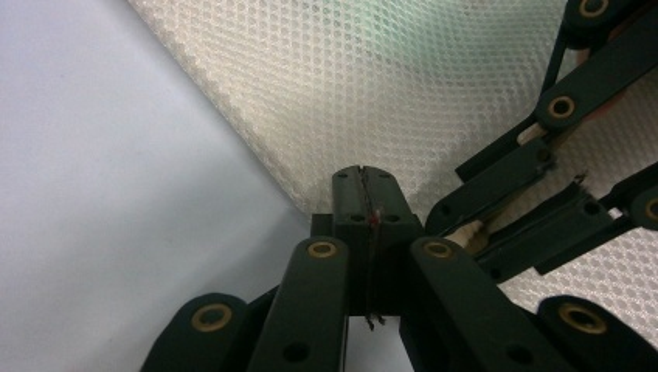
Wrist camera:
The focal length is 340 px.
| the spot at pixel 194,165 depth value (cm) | 11.4 |
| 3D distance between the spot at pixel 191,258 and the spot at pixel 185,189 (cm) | 2.3 |
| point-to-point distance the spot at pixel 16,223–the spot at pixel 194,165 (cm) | 5.3 |
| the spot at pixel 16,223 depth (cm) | 9.9 |
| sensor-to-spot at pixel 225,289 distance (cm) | 10.1 |
